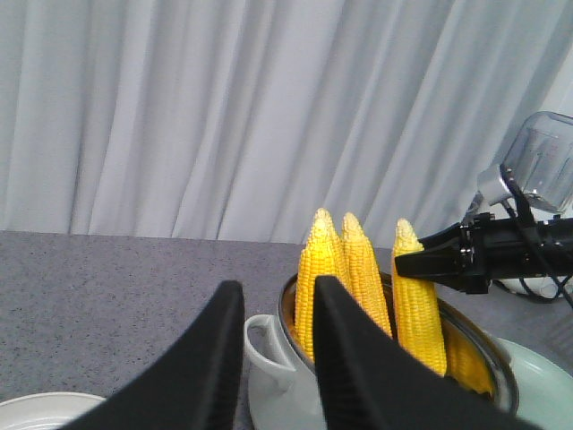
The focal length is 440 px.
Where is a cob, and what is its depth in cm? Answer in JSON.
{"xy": [418, 324], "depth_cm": 47.7}
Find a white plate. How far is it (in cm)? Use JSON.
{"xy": [45, 411], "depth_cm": 39.2}
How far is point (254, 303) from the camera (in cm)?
66.2
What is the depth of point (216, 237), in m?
0.81
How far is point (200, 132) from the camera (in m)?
0.70
